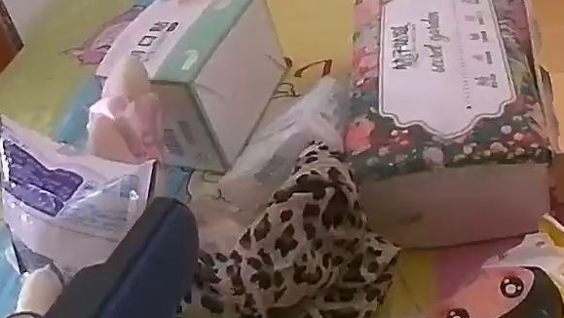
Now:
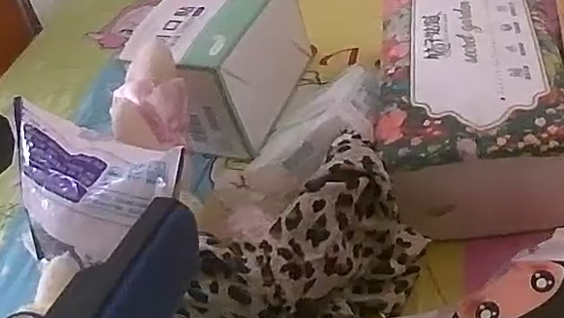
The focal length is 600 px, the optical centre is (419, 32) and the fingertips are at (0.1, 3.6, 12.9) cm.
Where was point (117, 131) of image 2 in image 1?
[93, 146]
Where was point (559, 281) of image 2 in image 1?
[528, 286]
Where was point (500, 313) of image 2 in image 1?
out of view
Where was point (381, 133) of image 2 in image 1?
[350, 143]
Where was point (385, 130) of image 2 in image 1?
[354, 140]
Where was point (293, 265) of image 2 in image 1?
[262, 275]
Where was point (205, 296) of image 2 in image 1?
[181, 305]
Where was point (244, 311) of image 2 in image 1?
out of view
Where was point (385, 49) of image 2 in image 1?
[355, 60]
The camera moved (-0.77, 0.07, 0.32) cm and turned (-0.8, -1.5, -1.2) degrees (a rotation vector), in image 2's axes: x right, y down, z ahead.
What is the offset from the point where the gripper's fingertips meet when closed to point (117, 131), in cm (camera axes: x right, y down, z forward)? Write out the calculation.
Same point in image 1: (93, 146)
Lens distortion: too large to triangulate
Depth by eye ≈ 23.3 cm
Right of the camera ≈ -13.1 cm
Down from the camera ≈ 4.3 cm
From the fingertips = (right, down, depth) - fingertips = (-13.1, 4.3, 23.3) - (0.1, 3.6, 12.9) = (-13.2, 0.7, 10.4) cm
Between the fingers? no
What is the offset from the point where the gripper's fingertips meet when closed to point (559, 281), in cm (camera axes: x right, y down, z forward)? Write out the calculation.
Same point in image 1: (528, 286)
Lens distortion: too large to triangulate
Depth by eye ≈ 20.6 cm
Right of the camera ≈ 5.2 cm
Down from the camera ≈ 9.3 cm
From the fingertips = (right, down, depth) - fingertips = (5.2, 9.3, 20.6) - (0.1, 3.6, 12.9) = (5.1, 5.7, 7.7) cm
Between the fingers? no
